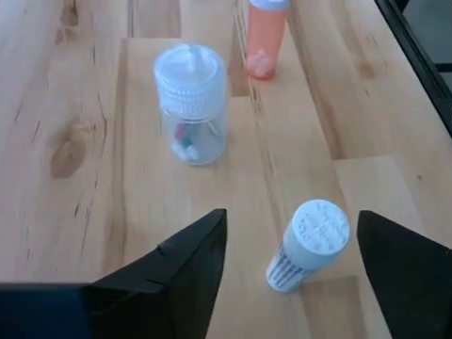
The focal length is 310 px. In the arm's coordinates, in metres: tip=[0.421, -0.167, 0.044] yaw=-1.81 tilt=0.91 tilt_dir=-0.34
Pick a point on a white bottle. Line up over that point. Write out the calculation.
White bottle: at (308, 247)
Where the gripper would land: (298, 225)
Error right in the picture ≈ -0.001 m
Error up in the picture ≈ -0.013 m
Picture right, in the arm's axes = (cos(yaw), sin(yaw)) = (cos(-1.81), sin(-1.81)) = (-0.237, -0.972)
Picture up, in the arm's axes = (-sin(yaw), cos(yaw)) = (0.972, -0.237)
Move = error right * picture right + error up * picture up = -0.001 * (-0.237, -0.972) + (-0.013) * (0.972, -0.237) = (-0.012, 0.004) m
Goal = tip + move = (0.421, -0.167) + (-0.012, 0.004) = (0.409, -0.163) m
Length of the move = sqrt((-0.012)^2 + 0.004^2) = 0.013 m
Lined up to begin with (within 0.02 m)? 0.013 < 0.02, so yes
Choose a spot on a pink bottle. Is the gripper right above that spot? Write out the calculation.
Pink bottle: at (264, 38)
Where the gripper would land: (298, 225)
Error right in the picture ≈ -0.012 m
Error up in the picture ≈ 0.132 m
Picture right, in the arm's axes = (cos(yaw), sin(yaw)) = (cos(-1.81), sin(-1.81)) = (-0.237, -0.972)
Picture up, in the arm's axes = (-sin(yaw), cos(yaw)) = (0.972, -0.237)
Move = error right * picture right + error up * picture up = -0.012 * (-0.237, -0.972) + 0.132 * (0.972, -0.237) = (0.131, -0.020) m
Goal = tip + move = (0.421, -0.167) + (0.131, -0.020) = (0.552, -0.187) m
Length of the move = sqrt(0.131^2 + (-0.020)^2) = 0.133 m
Lined up (within 0.02 m)? 0.133 >= 0.02, so no
